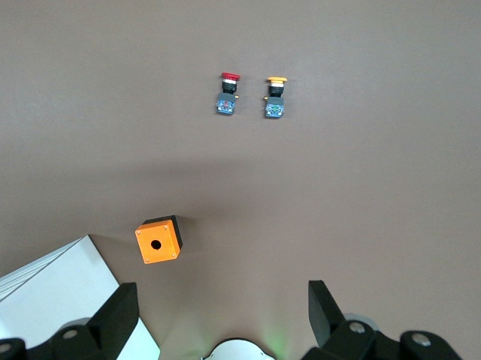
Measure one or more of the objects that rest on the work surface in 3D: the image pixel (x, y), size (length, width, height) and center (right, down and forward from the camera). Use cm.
1. small toy figure: [227, 99]; [7.8, 3.6, 3.2]; [-2.4, -17.0, 58.0] cm
2. orange and black cube: [158, 239]; [8.6, 8.3, 6.2]; [-17.0, 12.3, 63.3] cm

